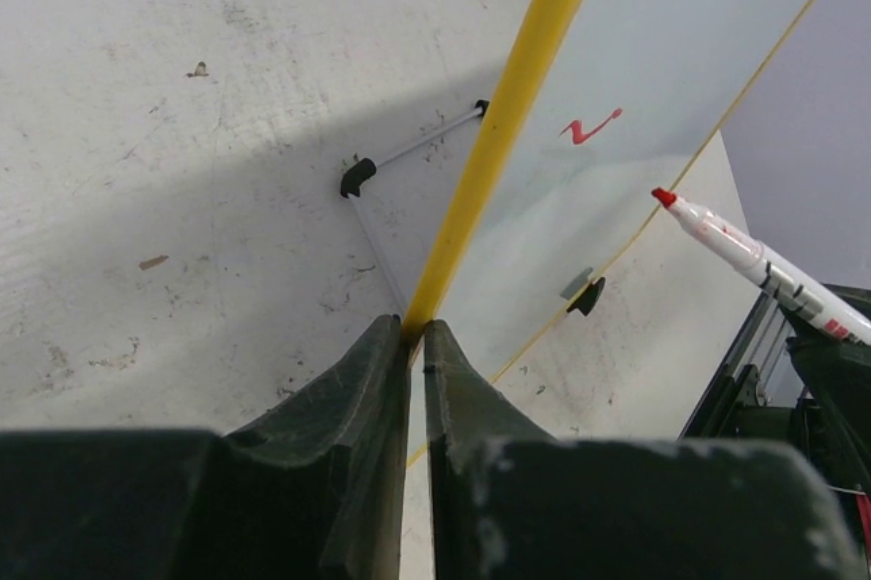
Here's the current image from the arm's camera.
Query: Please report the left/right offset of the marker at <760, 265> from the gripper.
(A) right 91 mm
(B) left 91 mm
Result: (A) right 91 mm
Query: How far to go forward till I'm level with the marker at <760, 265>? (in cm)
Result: 1.6 cm
